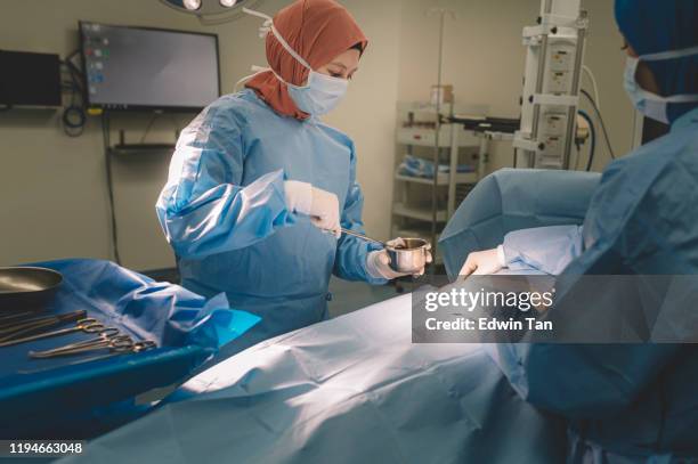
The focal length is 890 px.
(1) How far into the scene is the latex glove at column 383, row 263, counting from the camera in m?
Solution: 2.38
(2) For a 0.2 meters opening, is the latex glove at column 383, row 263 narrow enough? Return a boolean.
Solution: true
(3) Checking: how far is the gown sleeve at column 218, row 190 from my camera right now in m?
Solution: 2.13
